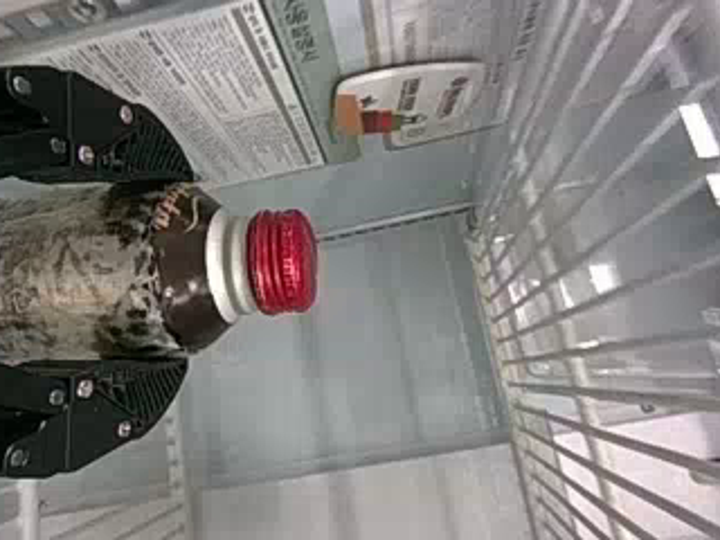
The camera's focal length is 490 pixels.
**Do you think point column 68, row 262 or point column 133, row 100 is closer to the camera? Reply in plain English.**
Point column 68, row 262 is closest.

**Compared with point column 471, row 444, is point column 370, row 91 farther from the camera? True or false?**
false

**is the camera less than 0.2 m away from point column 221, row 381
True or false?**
false

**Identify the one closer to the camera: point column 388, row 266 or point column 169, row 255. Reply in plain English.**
The closer one is point column 169, row 255.

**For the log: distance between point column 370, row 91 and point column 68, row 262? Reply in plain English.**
~0.143 m

